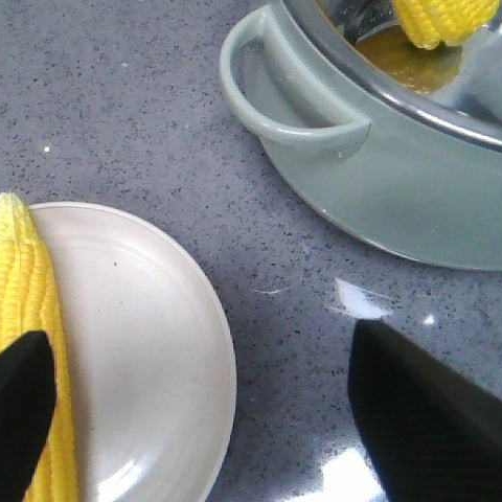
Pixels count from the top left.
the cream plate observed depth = 28.5 centimetres
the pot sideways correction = 9.3 centimetres right
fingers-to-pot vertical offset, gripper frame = 1.5 centimetres up
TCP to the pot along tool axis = 10.0 centimetres
